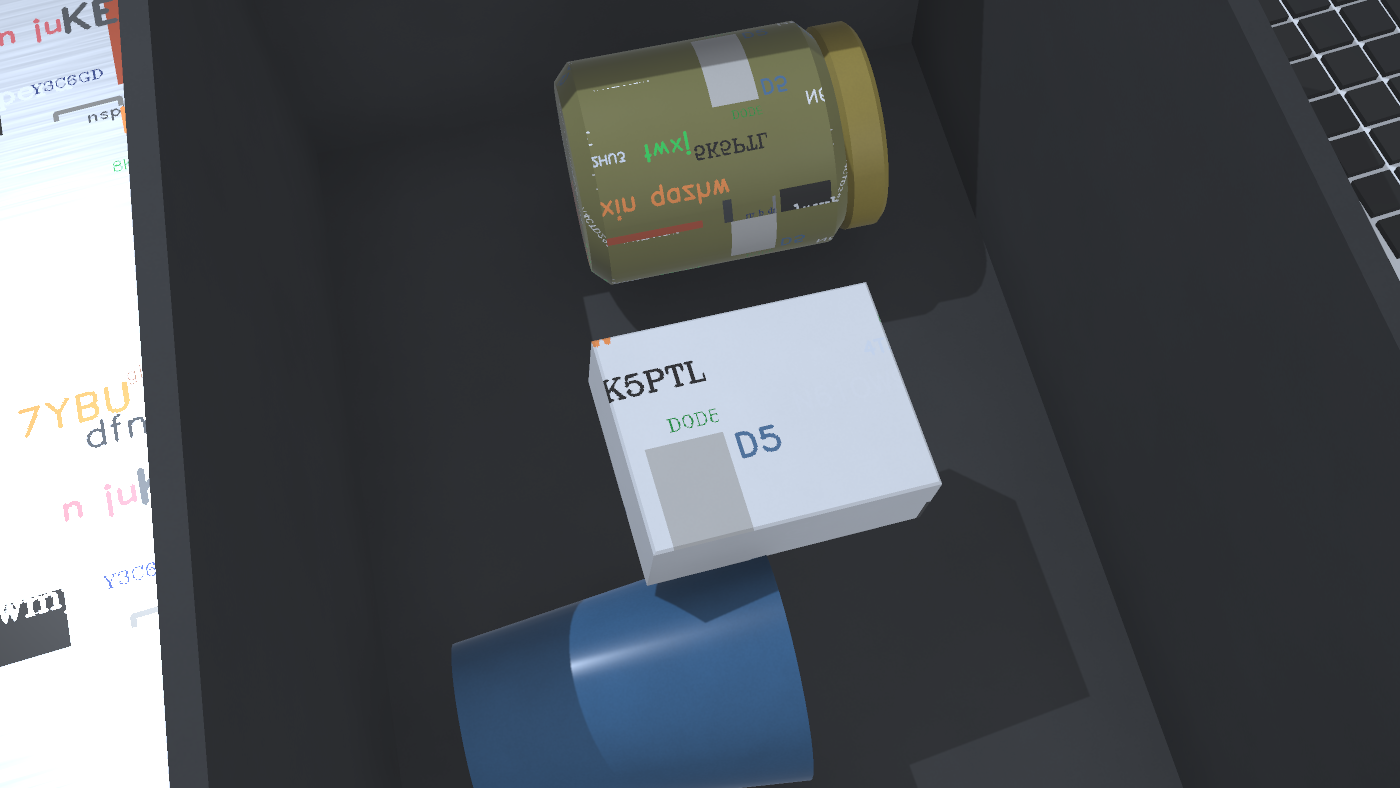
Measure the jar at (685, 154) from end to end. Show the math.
True size ≈ 10.9 cm
Opposite edges: (570, 177), (882, 115)
Apparent size = √((882 − 570)² + (177 − 115)²) = 318 px
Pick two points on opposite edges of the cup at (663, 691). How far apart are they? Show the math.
True size ≈ 9.8 cm
Opposite edges: (461, 732), (797, 665)
Apparent size = √((797 − 461)² + (732 − 665)²) = 343 px
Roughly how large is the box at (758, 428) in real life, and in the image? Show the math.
True size ≈ 9.0 cm
Opposite edges: (613, 465), (906, 391)
Apparent size = √((906 − 613)² + (465 − 391)²) = 302 px
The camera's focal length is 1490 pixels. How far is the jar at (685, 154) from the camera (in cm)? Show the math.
Distance = focal length × true size / apparent size = 1490 × 10.9 / 318 = 51.1 cm
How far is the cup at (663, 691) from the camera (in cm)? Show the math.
Distance = focal length × true size / apparent size = 1490 × 9.8 / 343 = 42.6 cm
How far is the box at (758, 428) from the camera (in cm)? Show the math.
Distance = focal length × true size / apparent size = 1490 × 9.0 / 302 = 44.4 cm
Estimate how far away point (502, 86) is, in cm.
58.4
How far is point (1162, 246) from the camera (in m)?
0.412
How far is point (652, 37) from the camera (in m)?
0.578
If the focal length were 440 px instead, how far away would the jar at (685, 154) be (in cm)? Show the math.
Distance = focal length × true size / apparent size = 440 × 10.9 / 318 = 15.1 cm
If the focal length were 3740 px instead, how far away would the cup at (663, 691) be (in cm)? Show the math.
Distance = focal length × true size / apparent size = 3740 × 9.8 / 343 = 106.9 cm
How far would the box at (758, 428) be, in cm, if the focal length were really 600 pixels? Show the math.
Distance = focal length × true size / apparent size = 600 × 9.0 / 302 = 17.9 cm
